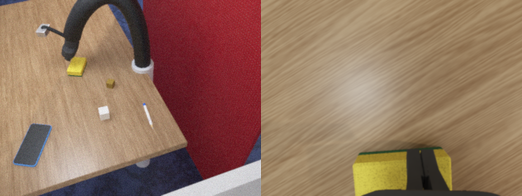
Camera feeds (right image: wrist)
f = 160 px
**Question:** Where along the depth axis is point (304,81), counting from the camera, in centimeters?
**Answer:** Point (304,81) sits about 17.1 centimeters away.

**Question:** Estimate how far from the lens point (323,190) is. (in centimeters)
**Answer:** That's 17.8 centimeters.

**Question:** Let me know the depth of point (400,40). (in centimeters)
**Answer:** 16.8 centimeters or so.

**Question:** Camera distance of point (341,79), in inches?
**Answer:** Looks like 6.7 inches.

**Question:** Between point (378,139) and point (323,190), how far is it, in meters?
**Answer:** About 0.082 meters.

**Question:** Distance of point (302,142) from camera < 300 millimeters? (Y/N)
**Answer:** Y

